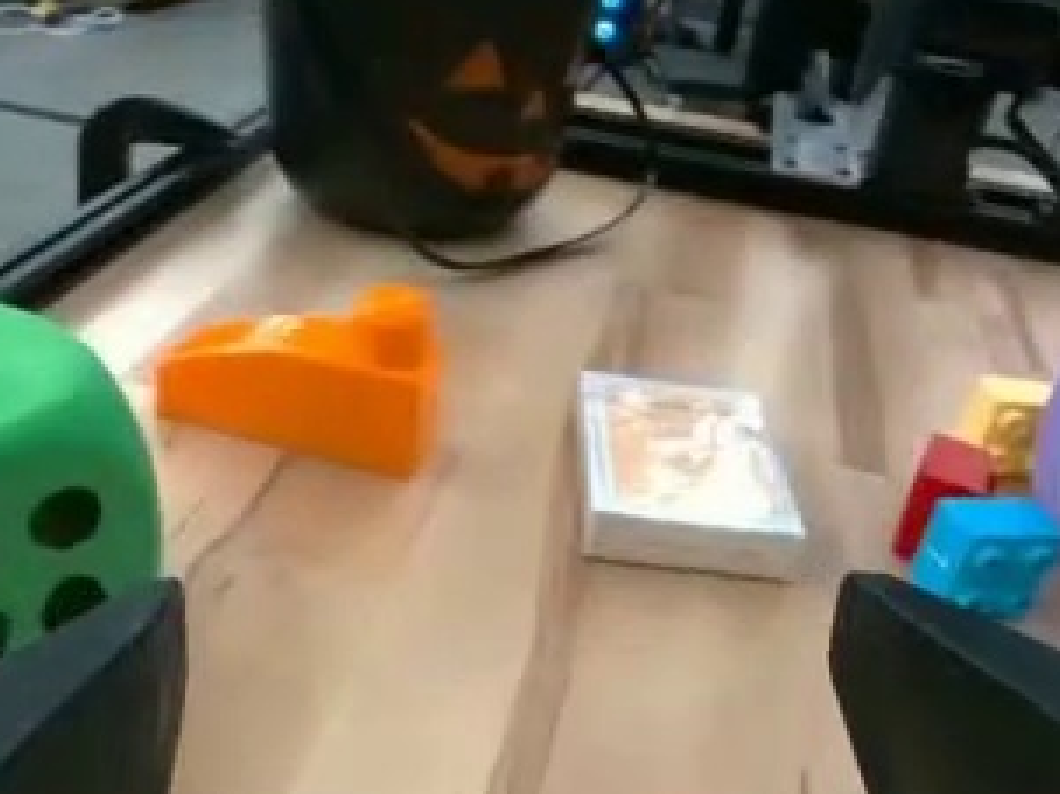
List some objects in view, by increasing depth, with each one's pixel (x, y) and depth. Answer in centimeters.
- blue toy block: [977, 554]; 33.3 cm
- small white box: [683, 477]; 36.1 cm
- red toy block: [949, 466]; 36.3 cm
- orange plastic toy: [362, 386]; 36.6 cm
- yellow toy block: [1002, 414]; 41.2 cm

